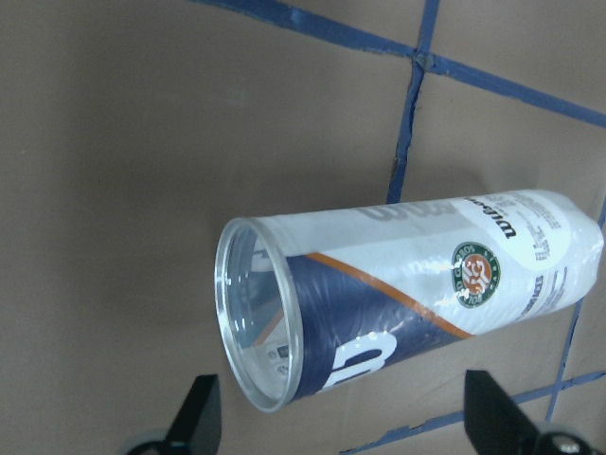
Q: Does the point at x=336, y=122 appear closer to the camera than the point at x=33, y=298 in this picture?
A: No.
Q: If you stretched a string from the point at x=190, y=168 straight to the point at x=44, y=115, how long would it be? (in cm) Reply in plain English.
A: The distance is about 5.7 centimetres.
Q: How far would I have to move to get from the point at x=336, y=122 to the point at x=274, y=420 in a straight line? (in cm) Reply in plain English.
A: About 16.6 centimetres.
Q: How far from the camera would you say the point at x=493, y=124 is? (in cm) Reply in plain English.
A: 28.0 centimetres.
Q: In terms of distance to the camera, which is greater: the point at x=39, y=216 or the point at x=274, y=420? Reply in plain English.
A: My answer is the point at x=274, y=420.
Q: What's the distance from my viewpoint to the point at x=44, y=115? (in cm) Reply in plain English.
A: 15.8 centimetres.
